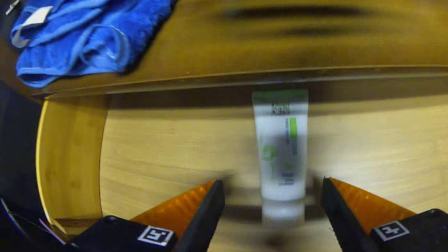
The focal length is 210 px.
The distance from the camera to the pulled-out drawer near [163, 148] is 9.4 in.
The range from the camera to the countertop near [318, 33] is 3.3 in.
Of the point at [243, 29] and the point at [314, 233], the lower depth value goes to the point at [243, 29].
